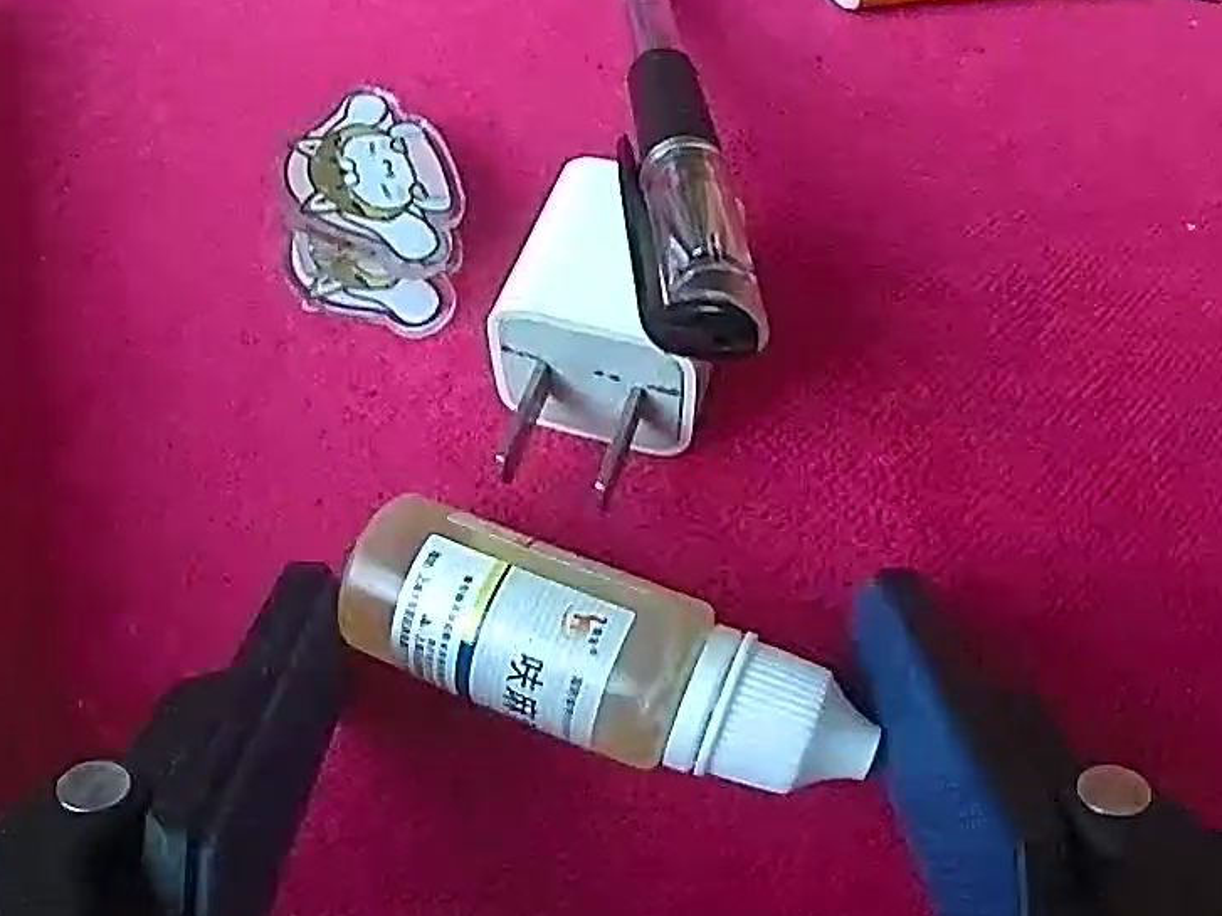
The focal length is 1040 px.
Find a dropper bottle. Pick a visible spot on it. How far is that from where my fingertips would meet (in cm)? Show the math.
Where the fingertips would meet: pixel (593, 612), depth ≈ 13.1 cm
Dropper bottle: pixel (595, 664), depth ≈ 10.1 cm
Forward = object depth − fingertip depth = 10.1 − 13.1 = -3.0 cm
Right of the fingertips ≈ 0.0 cm
Down from the fingertips ≈ -0.2 cm
Straight-line distance = √(forward² + right² + down²) = √((-3.0)² + 0.0² + (-0.2)²) = 3.0 cm
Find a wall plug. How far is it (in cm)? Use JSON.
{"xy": [587, 320], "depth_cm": 12.1}
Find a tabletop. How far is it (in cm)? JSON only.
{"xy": [1116, 421], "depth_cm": 13.7}
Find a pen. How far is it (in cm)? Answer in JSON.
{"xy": [679, 143], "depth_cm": 12.3}
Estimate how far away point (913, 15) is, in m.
0.20
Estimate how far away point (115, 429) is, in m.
0.14
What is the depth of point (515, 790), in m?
0.11
